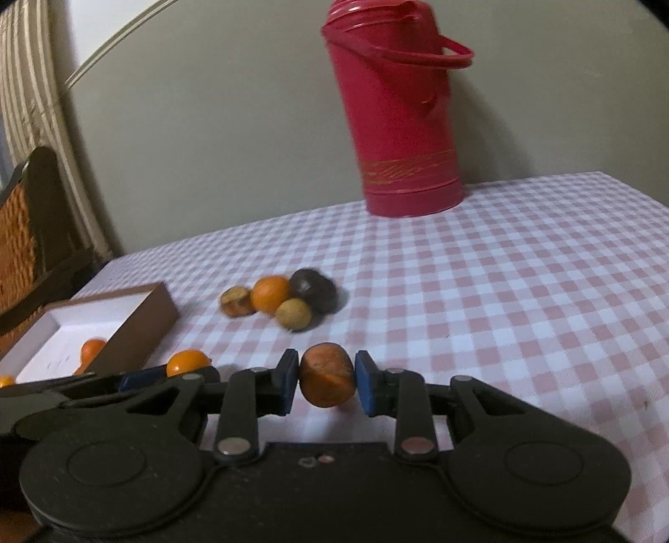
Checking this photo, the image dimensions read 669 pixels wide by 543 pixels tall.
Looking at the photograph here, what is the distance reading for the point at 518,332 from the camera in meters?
0.175

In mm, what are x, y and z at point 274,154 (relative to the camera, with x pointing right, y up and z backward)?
(-96, 233, -530)

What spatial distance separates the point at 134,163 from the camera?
0.584 meters

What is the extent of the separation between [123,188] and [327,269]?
2.046ft

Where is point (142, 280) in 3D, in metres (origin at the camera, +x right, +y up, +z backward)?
(-0.318, 0.004, -0.470)

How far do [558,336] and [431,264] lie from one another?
14.3 centimetres

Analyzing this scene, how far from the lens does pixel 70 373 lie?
0.259 m

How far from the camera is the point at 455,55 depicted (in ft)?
0.865

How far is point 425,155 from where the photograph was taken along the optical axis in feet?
1.165

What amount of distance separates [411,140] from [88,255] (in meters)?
0.797

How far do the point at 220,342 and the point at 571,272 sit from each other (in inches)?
12.30

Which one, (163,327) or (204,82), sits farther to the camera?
(204,82)

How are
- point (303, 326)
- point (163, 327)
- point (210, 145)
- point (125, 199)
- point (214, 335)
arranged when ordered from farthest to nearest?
point (125, 199), point (210, 145), point (163, 327), point (214, 335), point (303, 326)

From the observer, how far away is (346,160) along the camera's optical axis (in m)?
0.512

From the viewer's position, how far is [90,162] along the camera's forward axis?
60.3cm

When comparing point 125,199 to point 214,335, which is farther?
point 125,199

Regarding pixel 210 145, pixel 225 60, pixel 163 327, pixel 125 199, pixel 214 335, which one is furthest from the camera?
pixel 125 199

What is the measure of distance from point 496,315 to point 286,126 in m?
0.467

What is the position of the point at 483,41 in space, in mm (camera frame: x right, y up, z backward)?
(261, 400, -351)

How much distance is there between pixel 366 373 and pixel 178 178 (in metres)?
0.637

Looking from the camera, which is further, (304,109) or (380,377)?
(304,109)

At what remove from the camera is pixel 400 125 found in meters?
0.340

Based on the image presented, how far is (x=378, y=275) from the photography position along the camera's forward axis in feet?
0.943
